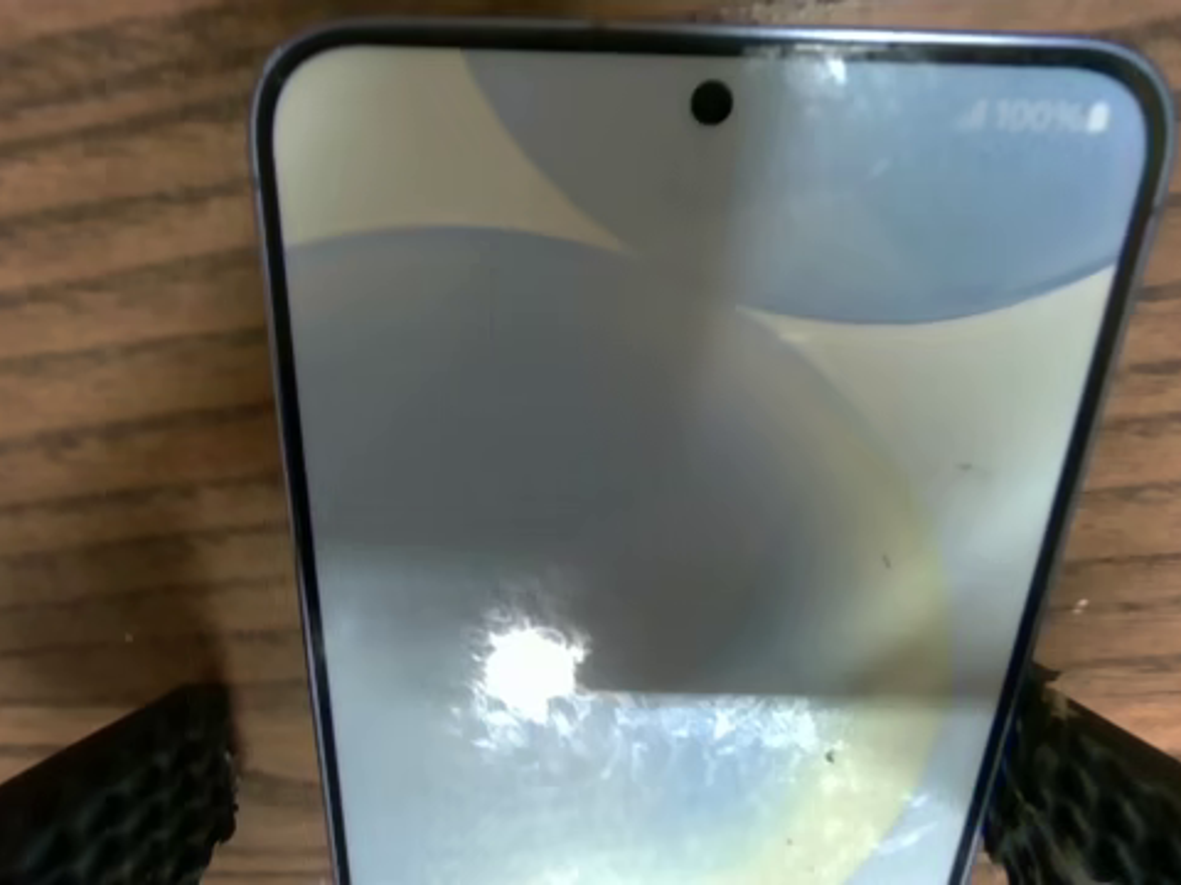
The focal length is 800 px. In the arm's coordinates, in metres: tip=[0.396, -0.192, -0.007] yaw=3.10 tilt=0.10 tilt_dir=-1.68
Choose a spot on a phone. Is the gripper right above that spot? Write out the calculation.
Phone: pixel (702, 271)
Where the gripper would land: (572, 726)
Offset right in the picture ≈ 0.012 m
Offset up in the picture ≈ 0.055 m
Picture right, in the arm's axes = (cos(yaw), sin(yaw)) = (cos(3.10), sin(3.10)) = (-0.999, 0.042)
Picture up, in the arm's axes = (-sin(yaw), cos(yaw)) = (-0.042, -0.999)
Move = offset right × picture right + offset up × picture up = 0.012 × (-0.999, 0.042) + 0.055 × (-0.042, -0.999) = (-0.014, -0.054) m
New position = tip + move = (0.396, -0.192) + (-0.014, -0.054) = (0.382, -0.246) m
Distance to move = √((-0.014)² + (-0.054)²) = 0.056 m
Lined up (within 0.02 m)? 0.056 ≥ 0.02, so no
